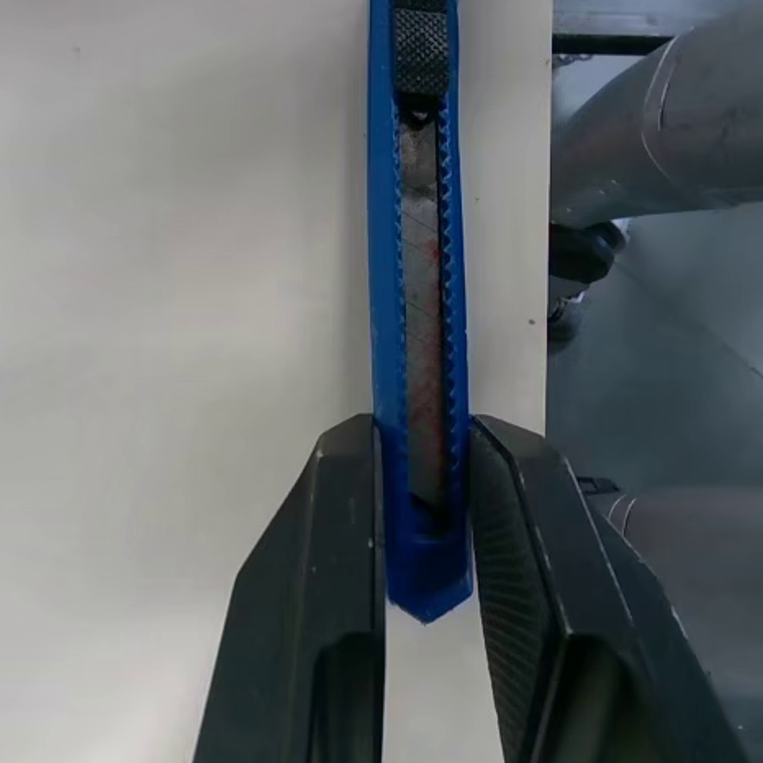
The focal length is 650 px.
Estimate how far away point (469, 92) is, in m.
0.110
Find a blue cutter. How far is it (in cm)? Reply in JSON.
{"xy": [413, 280], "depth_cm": 9.8}
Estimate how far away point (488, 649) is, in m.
0.078
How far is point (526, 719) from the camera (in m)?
0.064
